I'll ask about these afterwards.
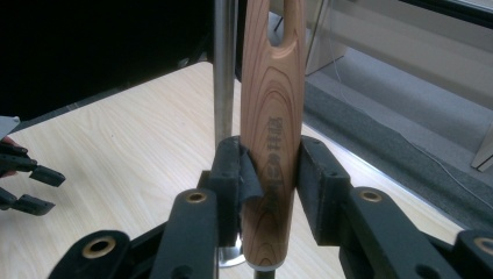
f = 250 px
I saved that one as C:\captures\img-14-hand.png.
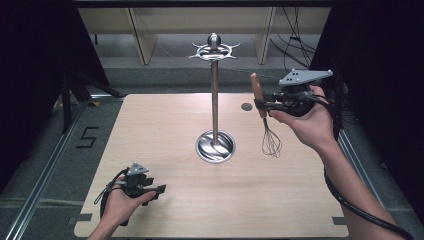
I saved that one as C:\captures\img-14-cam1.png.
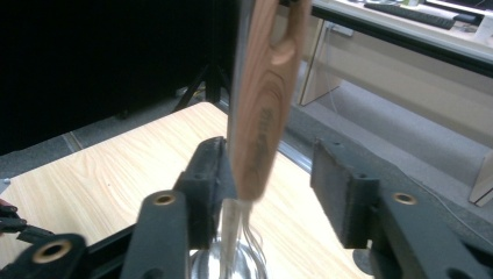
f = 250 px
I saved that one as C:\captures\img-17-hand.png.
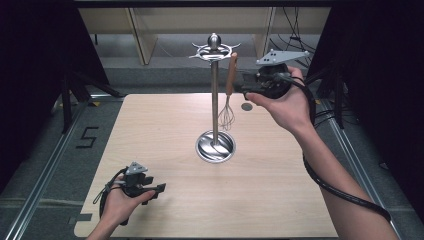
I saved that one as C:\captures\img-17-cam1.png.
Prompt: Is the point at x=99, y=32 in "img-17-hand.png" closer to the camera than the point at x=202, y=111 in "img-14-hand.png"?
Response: nope

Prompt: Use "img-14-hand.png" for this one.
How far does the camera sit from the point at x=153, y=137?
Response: 506 mm

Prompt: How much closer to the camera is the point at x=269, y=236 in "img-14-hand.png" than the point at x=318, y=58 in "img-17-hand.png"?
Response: 1667 mm

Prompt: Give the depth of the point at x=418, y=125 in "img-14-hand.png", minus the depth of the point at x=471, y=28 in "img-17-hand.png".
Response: 522 mm

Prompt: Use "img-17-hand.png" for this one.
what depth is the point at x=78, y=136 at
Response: 1440 mm

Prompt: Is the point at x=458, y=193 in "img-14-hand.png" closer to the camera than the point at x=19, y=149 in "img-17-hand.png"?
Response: nope

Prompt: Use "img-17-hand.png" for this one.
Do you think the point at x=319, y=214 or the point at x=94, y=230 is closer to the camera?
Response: the point at x=94, y=230

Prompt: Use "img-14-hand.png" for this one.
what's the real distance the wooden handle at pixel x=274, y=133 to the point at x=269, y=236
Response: 43 mm

